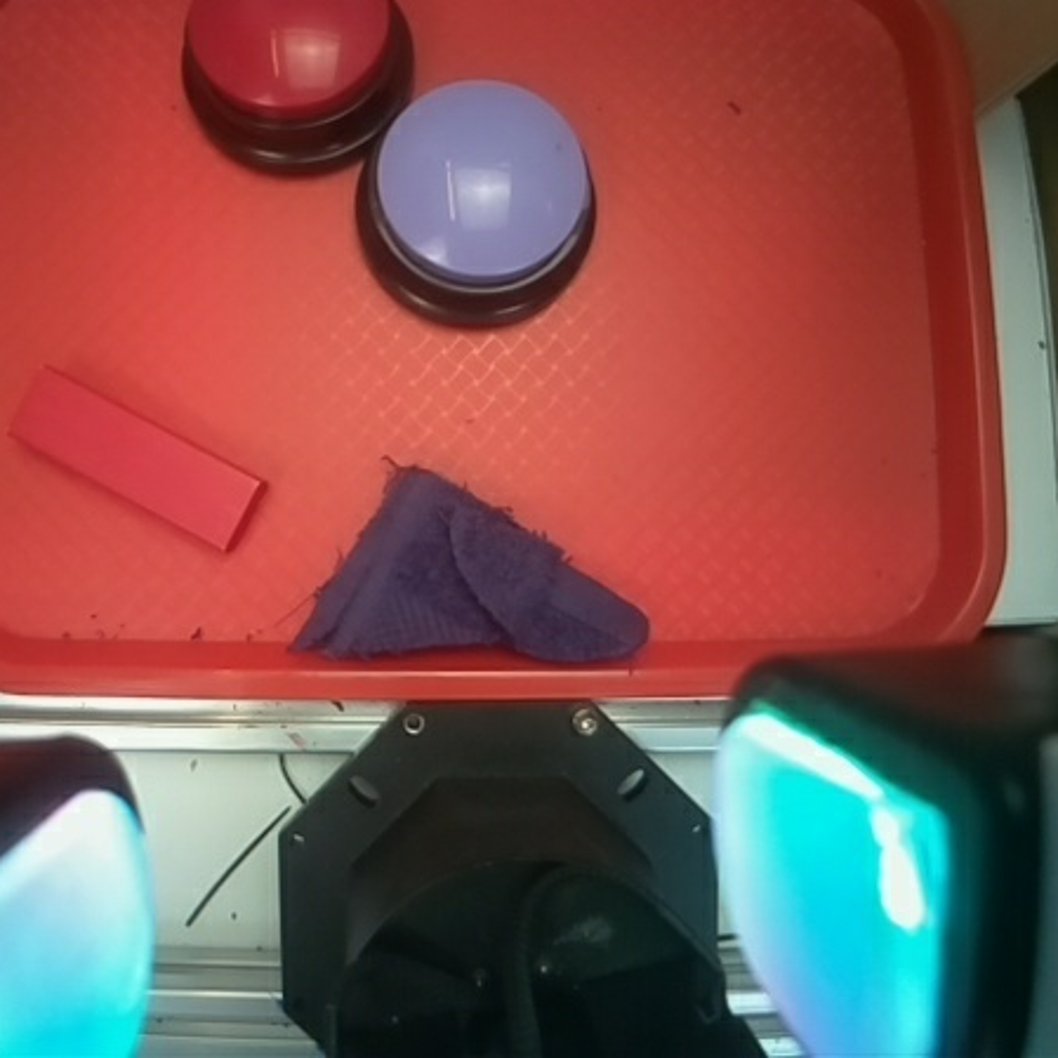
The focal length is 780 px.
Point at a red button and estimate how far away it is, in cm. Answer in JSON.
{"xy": [293, 41], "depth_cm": 25.7}
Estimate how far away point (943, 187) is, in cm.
28.9
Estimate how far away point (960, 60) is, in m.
0.290
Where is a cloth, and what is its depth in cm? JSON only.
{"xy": [477, 585], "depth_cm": 26.4}
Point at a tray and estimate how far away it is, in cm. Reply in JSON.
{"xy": [783, 399], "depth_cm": 28.8}
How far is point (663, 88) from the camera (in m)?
0.294
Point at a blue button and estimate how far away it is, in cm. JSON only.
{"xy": [481, 192], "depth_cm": 25.6}
